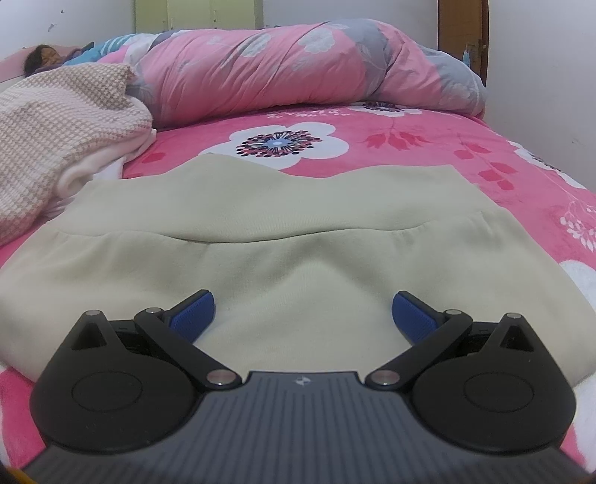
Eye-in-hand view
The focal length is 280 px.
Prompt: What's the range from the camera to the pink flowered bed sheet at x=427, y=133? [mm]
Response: 505mm

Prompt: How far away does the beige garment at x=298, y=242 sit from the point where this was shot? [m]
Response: 0.167m

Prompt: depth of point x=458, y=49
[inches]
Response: 63.1in

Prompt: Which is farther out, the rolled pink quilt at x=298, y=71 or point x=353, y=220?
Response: the rolled pink quilt at x=298, y=71

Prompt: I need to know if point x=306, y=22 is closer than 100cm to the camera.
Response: no

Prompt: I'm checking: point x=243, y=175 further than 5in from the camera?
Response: yes

